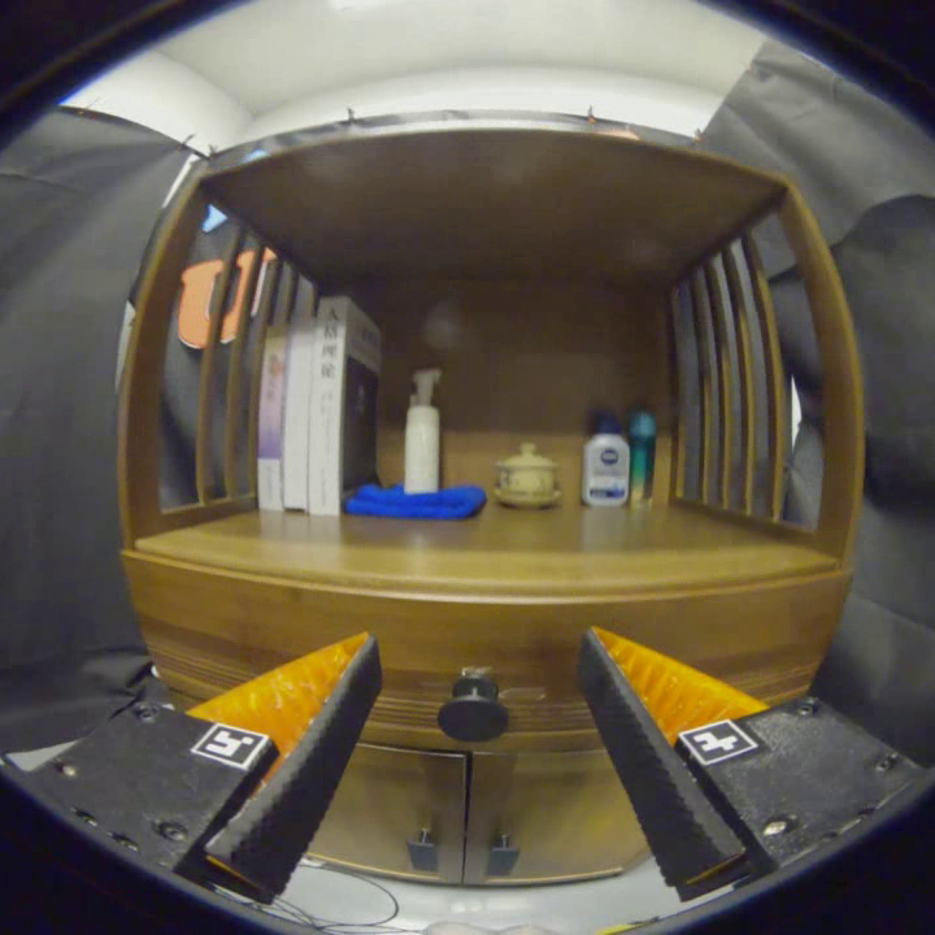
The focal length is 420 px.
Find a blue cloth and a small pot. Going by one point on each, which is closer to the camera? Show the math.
Blue cloth: at (379, 501), depth ≈ 43.5 cm
Small pot: at (523, 488), depth ≈ 50.1 cm
Comparison: 43.5 < 50.1
Closer: blue cloth
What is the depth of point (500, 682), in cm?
22.5
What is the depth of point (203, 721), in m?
0.07
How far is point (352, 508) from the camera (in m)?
0.43
